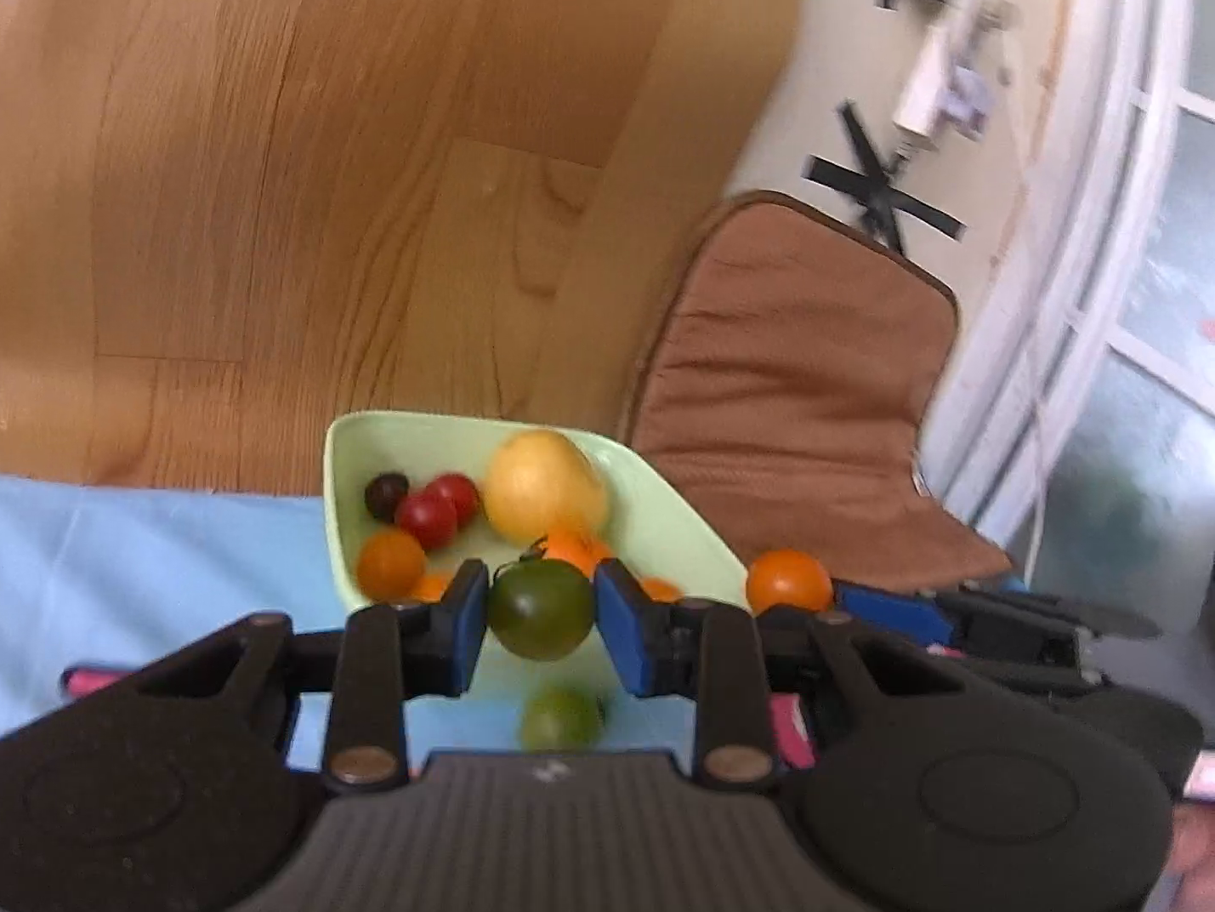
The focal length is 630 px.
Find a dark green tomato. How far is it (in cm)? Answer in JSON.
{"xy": [542, 608], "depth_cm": 14.4}
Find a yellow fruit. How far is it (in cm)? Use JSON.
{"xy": [542, 481], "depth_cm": 29.8}
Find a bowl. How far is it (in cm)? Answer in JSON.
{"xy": [655, 532], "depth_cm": 32.1}
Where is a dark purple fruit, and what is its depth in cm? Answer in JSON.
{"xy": [386, 489], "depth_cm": 30.6}
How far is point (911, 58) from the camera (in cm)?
36.7
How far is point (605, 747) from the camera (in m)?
0.220
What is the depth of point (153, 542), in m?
0.241
